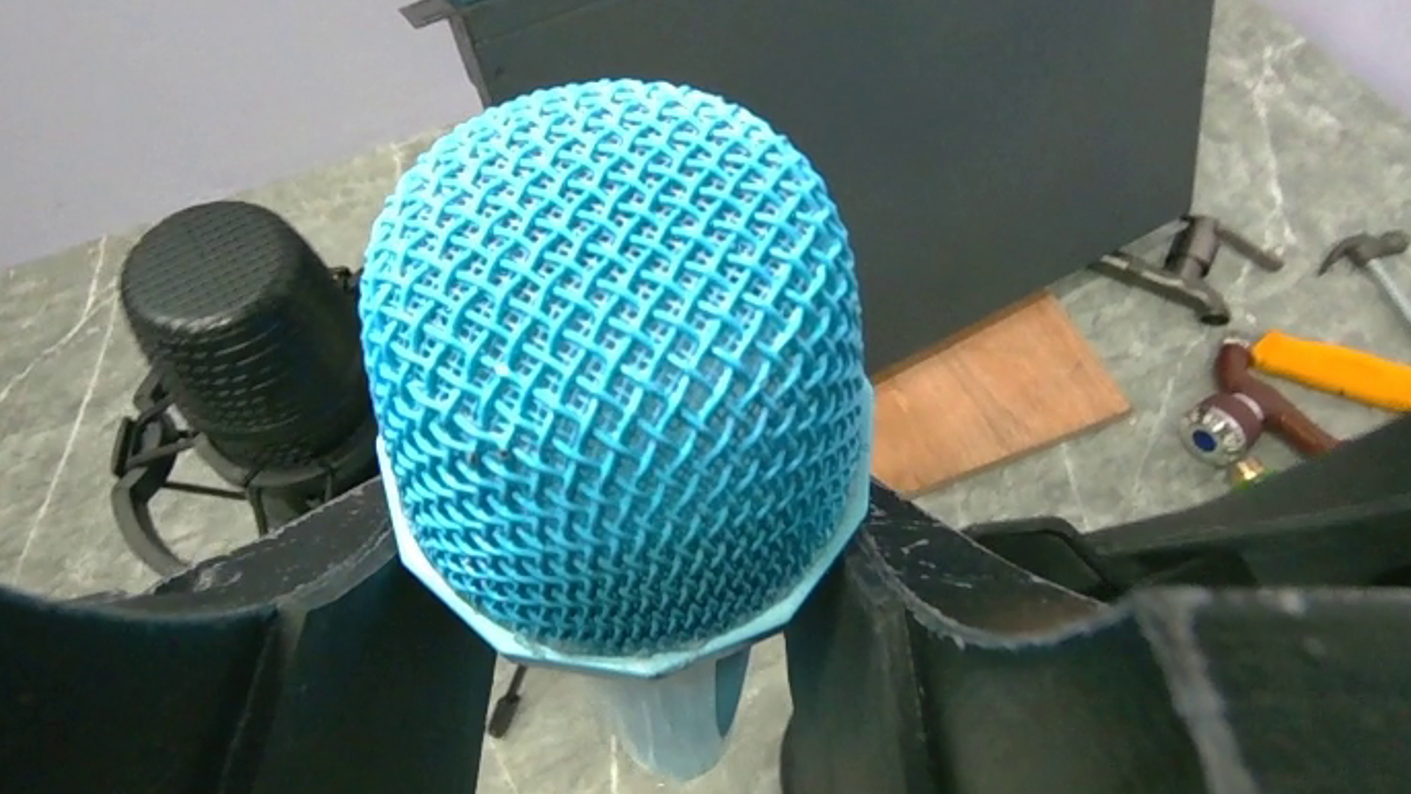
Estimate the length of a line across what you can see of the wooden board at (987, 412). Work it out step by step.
Actual size ≈ 8.5 cm
Edges: (952, 339), (1010, 458)
Apparent size = √((1010 - 952)² + (458 - 339)²) = 132 px
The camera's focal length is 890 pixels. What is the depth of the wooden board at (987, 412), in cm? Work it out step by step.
Distance from the camera = focal length · actual size / apparent size = 890 · 8.5 / 132 = 57.3 cm
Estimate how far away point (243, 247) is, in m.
0.179
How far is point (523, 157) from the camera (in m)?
0.083
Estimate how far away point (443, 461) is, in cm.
7.7
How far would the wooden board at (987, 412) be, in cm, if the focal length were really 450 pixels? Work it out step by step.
Distance from the camera = focal length · actual size / apparent size = 450 · 8.5 / 132 = 29.0 cm
